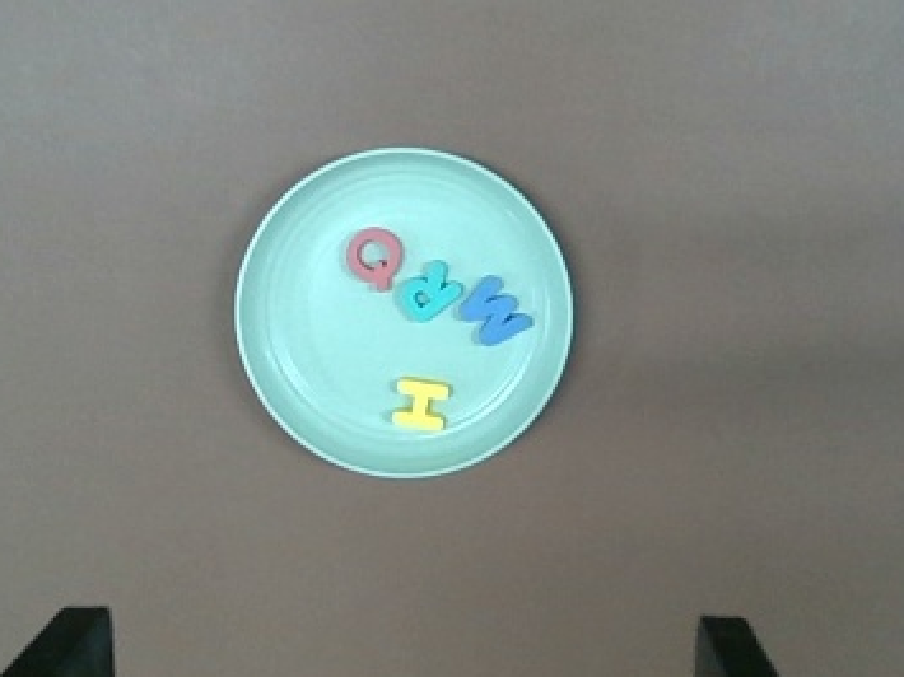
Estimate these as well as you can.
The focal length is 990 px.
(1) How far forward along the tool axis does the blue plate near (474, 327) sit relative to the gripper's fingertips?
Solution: Roughly 44.5 cm
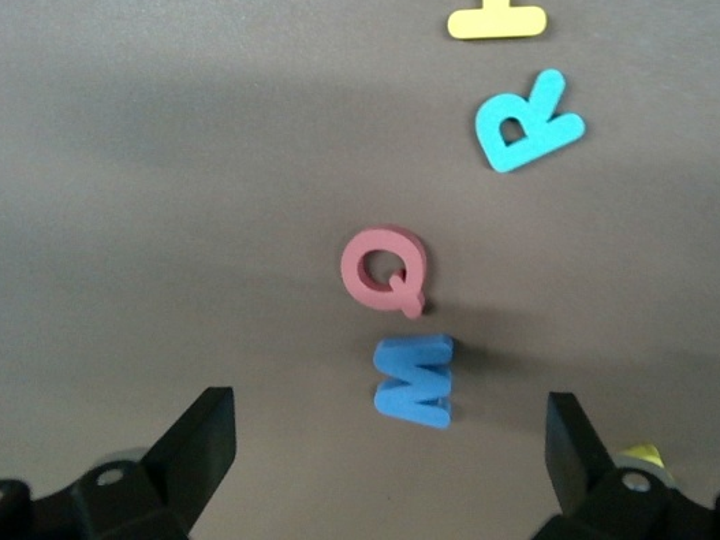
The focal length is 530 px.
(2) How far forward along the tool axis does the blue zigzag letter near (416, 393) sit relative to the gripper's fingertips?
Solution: Roughly 4.6 cm
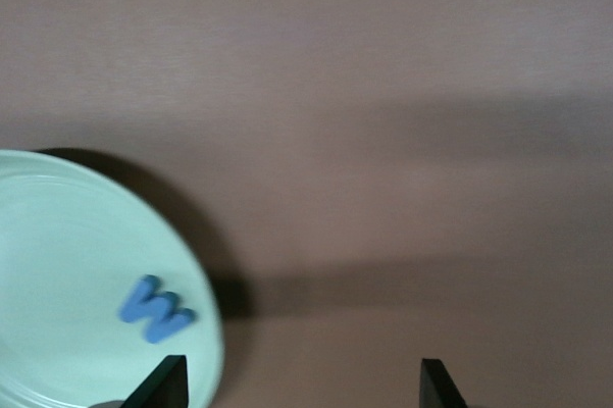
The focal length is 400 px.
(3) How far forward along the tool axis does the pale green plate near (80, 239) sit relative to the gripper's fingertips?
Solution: Roughly 7.0 cm
